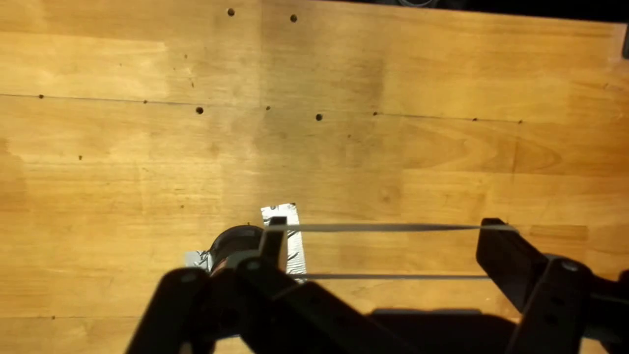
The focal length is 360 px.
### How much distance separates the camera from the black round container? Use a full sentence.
The black round container is at a depth of 47.6 cm.

